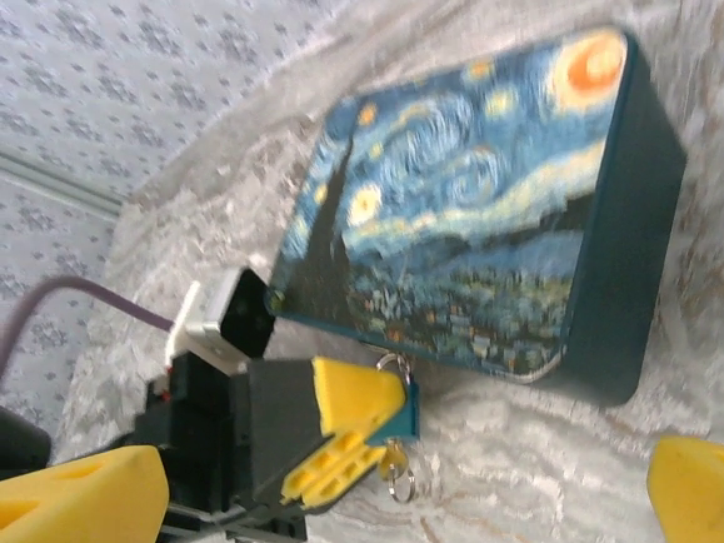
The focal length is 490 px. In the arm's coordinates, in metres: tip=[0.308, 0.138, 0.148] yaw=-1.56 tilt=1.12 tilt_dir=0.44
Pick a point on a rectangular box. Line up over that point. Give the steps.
Rectangular box: at (463, 218)
Where the gripper would land: (638, 501)
Error right in the picture: about -0.016 m
Error up in the picture: about 0.094 m
Picture right, in the arm's axes = (cos(yaw), sin(yaw)) = (cos(-1.56), sin(-1.56)) = (0.011, -1.000)
Picture up, in the arm's axes = (-sin(yaw), cos(yaw)) = (1.000, 0.011)
Move = error right * picture right + error up * picture up = -0.016 * (0.011, -1.000) + 0.094 * (1.000, 0.011) = (0.094, 0.017) m
Target = tip + move = (0.308, 0.138) + (0.094, 0.017) = (0.402, 0.155) m
Length of the move = sqrt(0.094^2 + 0.017^2) = 0.096 m
Lined up to begin with (within 0.02 m)? 0.096 >= 0.02, so no
